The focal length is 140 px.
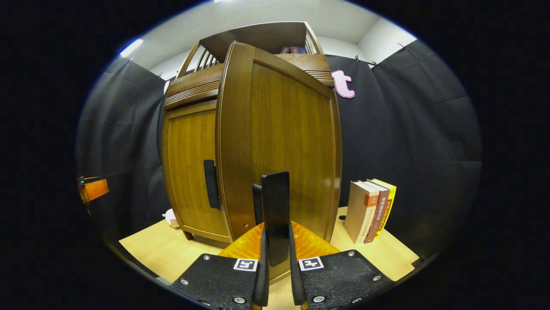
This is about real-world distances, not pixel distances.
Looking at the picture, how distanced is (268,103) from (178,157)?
369 millimetres

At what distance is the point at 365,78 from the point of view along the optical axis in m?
0.852

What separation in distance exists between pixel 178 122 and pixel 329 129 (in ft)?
1.531

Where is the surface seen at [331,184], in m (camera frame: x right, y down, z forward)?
(0.149, 0.078, 0.339)

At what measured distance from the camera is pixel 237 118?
0.151 meters

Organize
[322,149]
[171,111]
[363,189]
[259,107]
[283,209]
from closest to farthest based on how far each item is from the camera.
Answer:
[283,209], [259,107], [322,149], [171,111], [363,189]

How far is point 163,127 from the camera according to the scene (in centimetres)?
35.5

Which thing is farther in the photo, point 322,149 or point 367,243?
point 367,243

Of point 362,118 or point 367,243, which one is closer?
point 367,243

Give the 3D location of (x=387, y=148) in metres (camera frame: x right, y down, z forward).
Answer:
(0.911, -0.092, 0.845)

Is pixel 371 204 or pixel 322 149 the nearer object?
pixel 322 149

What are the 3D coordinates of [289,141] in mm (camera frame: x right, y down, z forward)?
(23, -31, 221)

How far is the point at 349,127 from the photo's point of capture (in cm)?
88.7

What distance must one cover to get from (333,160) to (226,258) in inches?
12.99

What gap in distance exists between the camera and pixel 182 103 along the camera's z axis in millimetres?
341

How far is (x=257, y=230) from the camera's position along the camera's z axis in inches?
4.72

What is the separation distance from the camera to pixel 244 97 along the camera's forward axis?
15.5cm

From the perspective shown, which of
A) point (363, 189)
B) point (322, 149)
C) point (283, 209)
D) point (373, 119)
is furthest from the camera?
point (373, 119)

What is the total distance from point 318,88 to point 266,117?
19.5cm

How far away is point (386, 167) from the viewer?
33.44 inches

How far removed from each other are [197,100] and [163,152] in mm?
233

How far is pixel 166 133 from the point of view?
35.9 centimetres

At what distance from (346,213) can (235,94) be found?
73.2 cm
